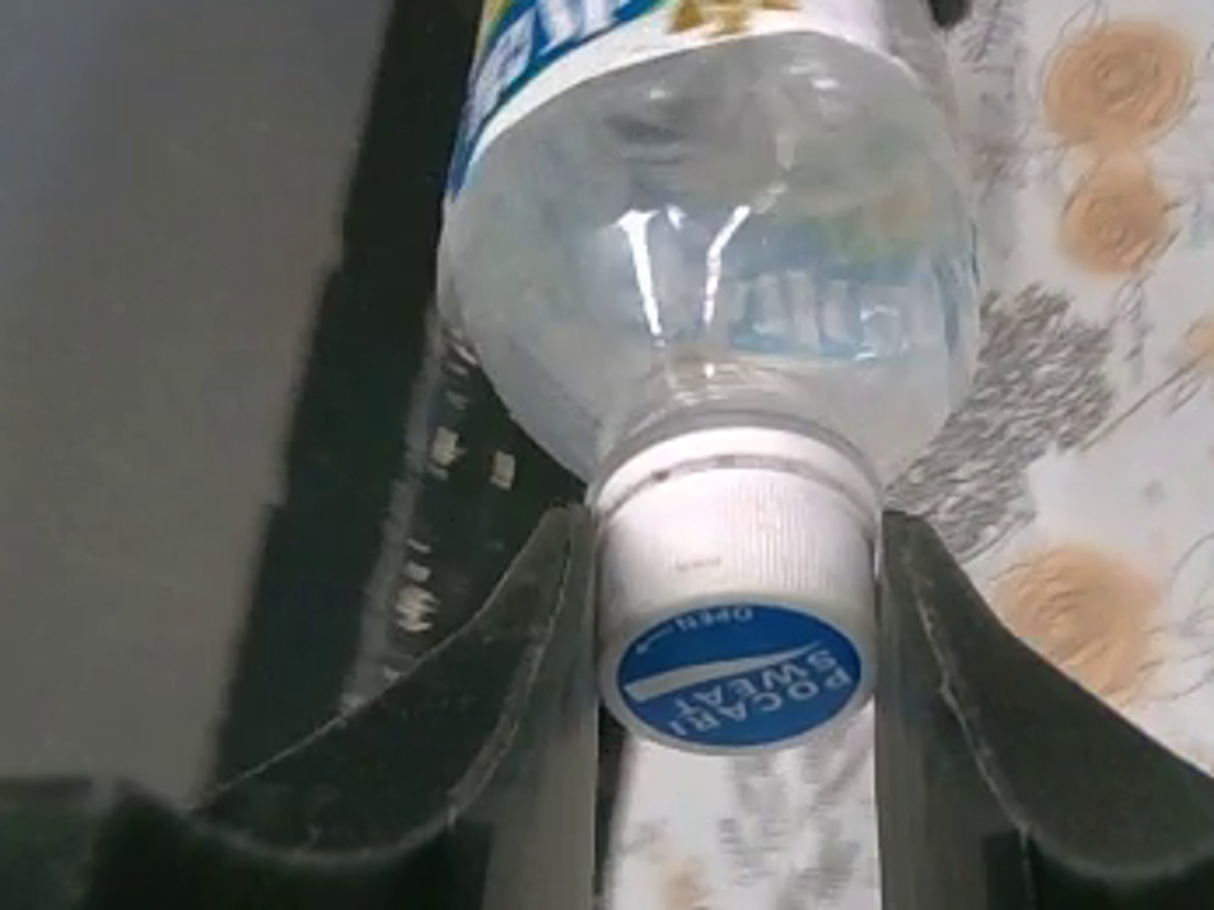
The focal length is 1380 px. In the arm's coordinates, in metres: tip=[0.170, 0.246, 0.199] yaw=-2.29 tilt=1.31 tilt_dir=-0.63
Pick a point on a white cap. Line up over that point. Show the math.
White cap: pixel (736, 530)
Going straight down, the gripper lands at: (751, 549)
Error right in the image ≈ 0.005 m
Error up in the image ≈ -0.003 m
Image right, in the arm's axes = (cos(yaw), sin(yaw)) = (cos(-2.29), sin(-2.29)) = (-0.659, -0.752)
Image up, in the arm's axes = (-sin(yaw), cos(yaw)) = (0.752, -0.659)
Move = error right × image right + error up × image up = 0.005 × (-0.659, -0.752) + (-0.003) × (0.752, -0.659) = (-0.006, -0.002) m
Target = tip + move = (0.170, 0.246) + (-0.006, -0.002) = (0.164, 0.244) m
Distance to move = √((-0.006)² + (-0.002)²) = 0.006 m
Lined up before moving (within 0.02 m)? 0.006 < 0.02, so yes
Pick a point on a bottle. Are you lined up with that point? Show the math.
Bottle: pixel (711, 285)
Going straight down, the gripper lands at: (751, 549)
Error right in the image ≈ 0.000 m
Error up in the image ≈ 0.026 m
Image right, in the arm's axes = (cos(yaw), sin(yaw)) = (cos(-2.29), sin(-2.29)) = (-0.659, -0.752)
Image up, in the arm's axes = (-sin(yaw), cos(yaw)) = (0.752, -0.659)
Move = error right × image right + error up × image up = 0.000 × (-0.659, -0.752) + 0.026 × (0.752, -0.659) = (0.020, -0.017) m
Target = tip + move = (0.170, 0.246) + (0.020, -0.017) = (0.190, 0.229) m
Distance to move = √(0.020² + (-0.017)²) = 0.026 m
Lined up (within 0.02 m)? 0.026 ≥ 0.02, so no
